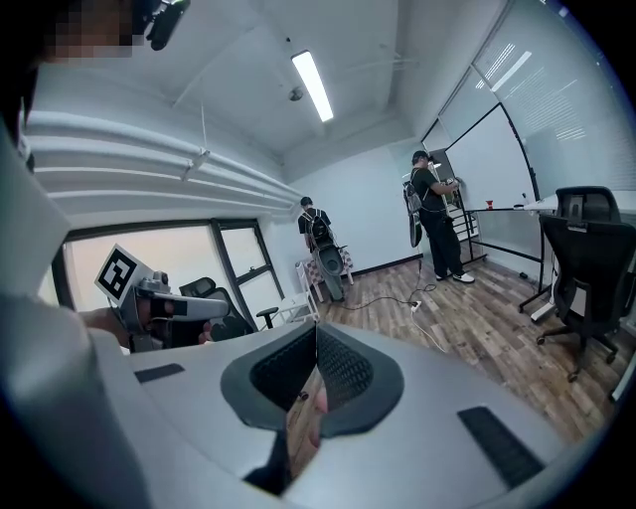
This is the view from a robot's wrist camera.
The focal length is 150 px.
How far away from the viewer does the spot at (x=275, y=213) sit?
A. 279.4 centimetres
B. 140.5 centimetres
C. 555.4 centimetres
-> A
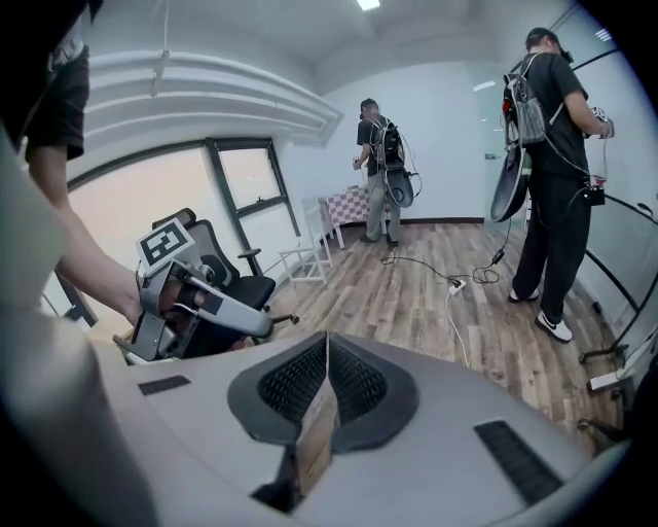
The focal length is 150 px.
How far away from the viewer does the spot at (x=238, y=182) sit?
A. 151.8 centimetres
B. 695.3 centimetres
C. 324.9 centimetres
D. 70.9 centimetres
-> A
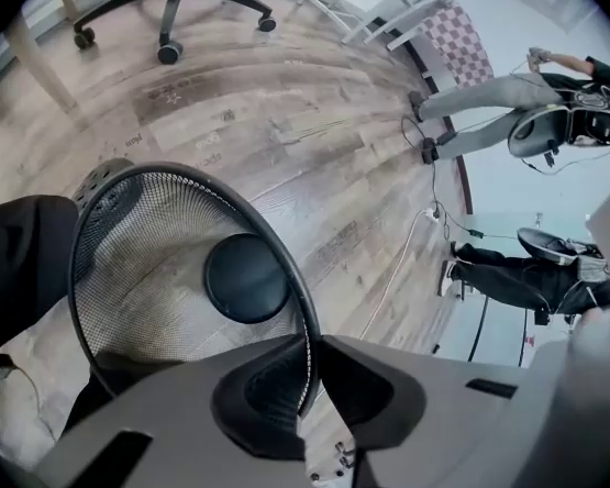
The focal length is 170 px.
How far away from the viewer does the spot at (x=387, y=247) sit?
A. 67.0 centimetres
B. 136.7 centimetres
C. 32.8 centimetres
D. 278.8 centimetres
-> A
